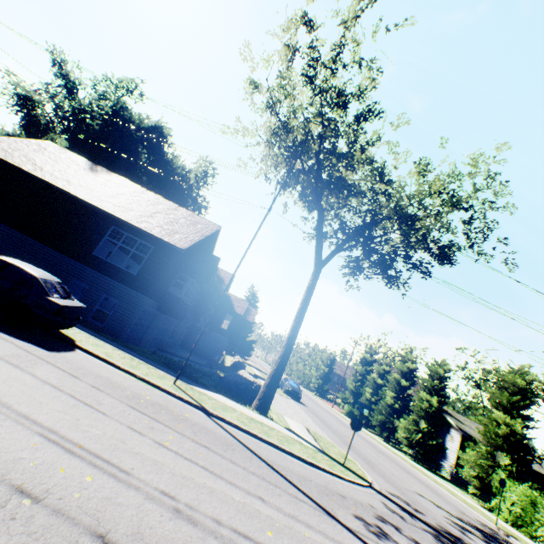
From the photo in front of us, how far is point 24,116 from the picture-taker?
37.6 metres

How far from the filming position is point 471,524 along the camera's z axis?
40.4 feet

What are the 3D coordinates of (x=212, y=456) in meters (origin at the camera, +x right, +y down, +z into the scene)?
(-1.35, 4.16, 6.11)

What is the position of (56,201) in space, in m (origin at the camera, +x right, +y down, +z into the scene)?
(-13.31, -4.33, 16.80)

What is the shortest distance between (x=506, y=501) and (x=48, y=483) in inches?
996

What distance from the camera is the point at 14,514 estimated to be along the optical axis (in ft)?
8.95

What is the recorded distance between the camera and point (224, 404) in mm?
11055

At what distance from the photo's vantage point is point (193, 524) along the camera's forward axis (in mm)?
3803

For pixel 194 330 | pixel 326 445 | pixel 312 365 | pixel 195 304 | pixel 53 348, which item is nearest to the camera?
pixel 53 348

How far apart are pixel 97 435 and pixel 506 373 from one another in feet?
89.4

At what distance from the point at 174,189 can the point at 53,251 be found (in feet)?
82.1

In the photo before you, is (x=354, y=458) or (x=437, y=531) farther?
(x=354, y=458)

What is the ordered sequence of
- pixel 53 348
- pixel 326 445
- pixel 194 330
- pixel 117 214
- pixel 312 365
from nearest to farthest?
pixel 53 348, pixel 326 445, pixel 117 214, pixel 194 330, pixel 312 365

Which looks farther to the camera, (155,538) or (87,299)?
(87,299)

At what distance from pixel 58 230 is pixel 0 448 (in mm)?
16692

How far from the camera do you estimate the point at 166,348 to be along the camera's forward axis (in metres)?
26.5

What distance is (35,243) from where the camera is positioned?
16.0 m

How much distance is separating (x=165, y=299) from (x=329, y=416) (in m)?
21.2

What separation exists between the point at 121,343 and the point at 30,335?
5340mm

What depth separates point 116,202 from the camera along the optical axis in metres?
18.3

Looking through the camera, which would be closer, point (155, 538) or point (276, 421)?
point (155, 538)

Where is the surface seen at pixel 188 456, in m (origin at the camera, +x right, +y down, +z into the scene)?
(-1.72, 3.79, 5.58)

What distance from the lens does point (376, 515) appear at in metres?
7.54
